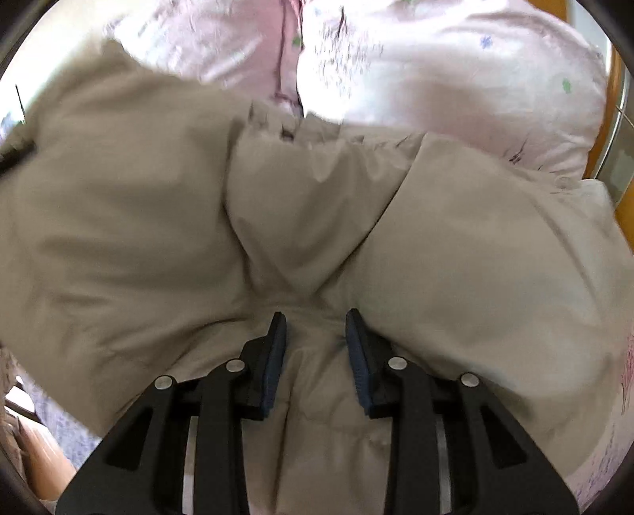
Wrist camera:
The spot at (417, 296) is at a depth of 3.4 in.
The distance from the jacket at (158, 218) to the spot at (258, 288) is 2.3 in.
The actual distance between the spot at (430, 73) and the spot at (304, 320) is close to 12.0 in.
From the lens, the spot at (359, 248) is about 4.1 in away.
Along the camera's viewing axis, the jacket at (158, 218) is 3.4 in out.
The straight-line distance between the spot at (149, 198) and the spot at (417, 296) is 4.5 in.
